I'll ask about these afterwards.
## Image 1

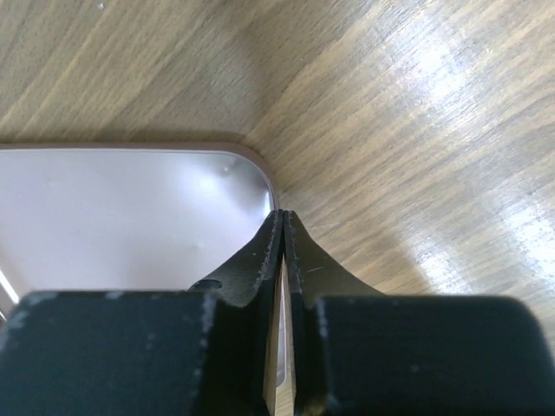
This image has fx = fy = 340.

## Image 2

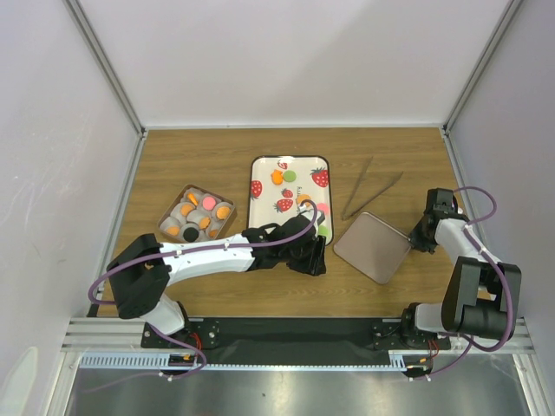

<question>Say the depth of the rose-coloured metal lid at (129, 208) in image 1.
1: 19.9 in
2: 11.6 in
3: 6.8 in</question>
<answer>3</answer>
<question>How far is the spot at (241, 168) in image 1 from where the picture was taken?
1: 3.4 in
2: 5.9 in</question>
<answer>2</answer>
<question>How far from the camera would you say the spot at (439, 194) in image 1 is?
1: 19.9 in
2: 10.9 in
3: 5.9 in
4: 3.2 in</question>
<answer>3</answer>
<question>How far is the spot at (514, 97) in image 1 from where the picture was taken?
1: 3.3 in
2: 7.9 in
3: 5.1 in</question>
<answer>3</answer>
